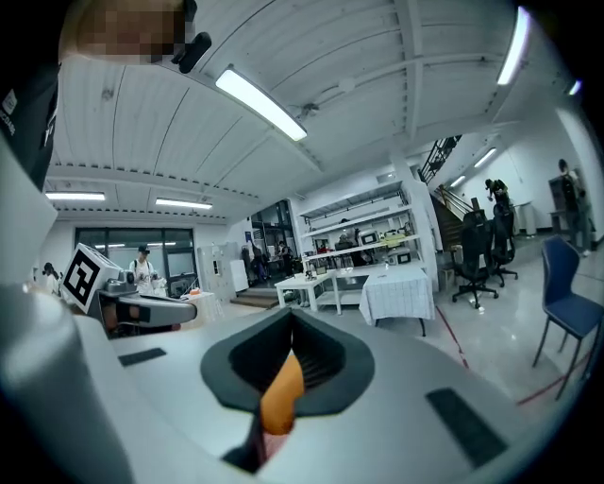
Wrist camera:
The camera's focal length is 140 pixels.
Who's closer to the camera, pixel (x=399, y=319) or pixel (x=357, y=122)?
pixel (x=399, y=319)
Can you tell me whether pixel (x=220, y=296) or pixel (x=168, y=177) is closer to the camera?
pixel (x=168, y=177)
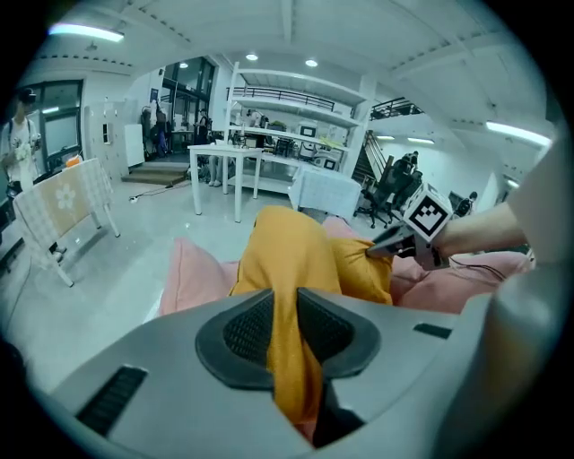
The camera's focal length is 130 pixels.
Who's closer to the camera, pixel (x=181, y=128) or pixel (x=183, y=198)?
pixel (x=183, y=198)
Can you tell me whether pixel (x=286, y=183) or pixel (x=242, y=212) is closer to the camera?
pixel (x=242, y=212)
